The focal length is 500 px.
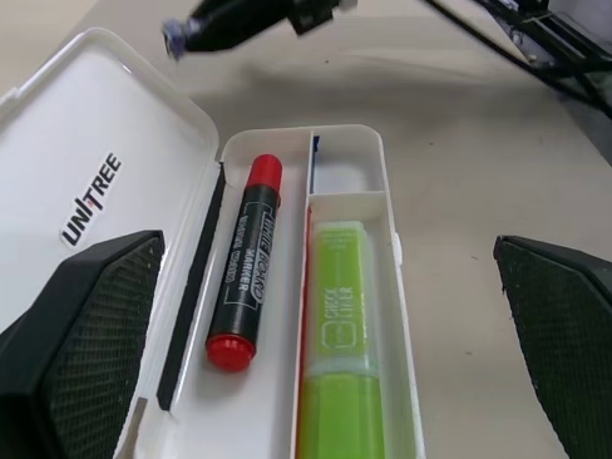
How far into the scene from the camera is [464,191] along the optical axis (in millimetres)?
244

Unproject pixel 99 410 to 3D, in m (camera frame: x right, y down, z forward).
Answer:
(-0.030, 0.026, 0.070)

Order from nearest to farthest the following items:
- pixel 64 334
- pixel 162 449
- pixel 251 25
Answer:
1. pixel 64 334
2. pixel 162 449
3. pixel 251 25

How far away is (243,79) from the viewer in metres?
0.340

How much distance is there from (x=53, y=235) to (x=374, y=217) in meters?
0.132

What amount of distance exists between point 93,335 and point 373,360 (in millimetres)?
121

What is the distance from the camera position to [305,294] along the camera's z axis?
198 millimetres

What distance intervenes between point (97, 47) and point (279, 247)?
4.80 inches

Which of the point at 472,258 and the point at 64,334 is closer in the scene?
the point at 64,334

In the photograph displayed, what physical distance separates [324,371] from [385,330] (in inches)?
1.23

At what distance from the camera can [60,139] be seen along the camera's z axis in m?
0.184

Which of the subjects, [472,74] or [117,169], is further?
[472,74]

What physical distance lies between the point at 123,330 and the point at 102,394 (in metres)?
0.011

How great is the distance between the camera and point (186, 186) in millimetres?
235

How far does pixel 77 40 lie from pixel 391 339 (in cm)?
17.9

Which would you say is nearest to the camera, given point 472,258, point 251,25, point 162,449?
point 162,449

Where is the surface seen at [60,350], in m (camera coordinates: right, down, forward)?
(-0.031, 0.015, 0.061)

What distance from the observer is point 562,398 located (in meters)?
0.078

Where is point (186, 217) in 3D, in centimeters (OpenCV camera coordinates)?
(-5.5, -0.5, 22.5)

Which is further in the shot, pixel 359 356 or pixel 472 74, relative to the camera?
pixel 472 74

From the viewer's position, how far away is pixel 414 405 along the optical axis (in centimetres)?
15.8

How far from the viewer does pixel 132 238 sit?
0.093 metres

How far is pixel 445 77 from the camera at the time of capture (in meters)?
0.322
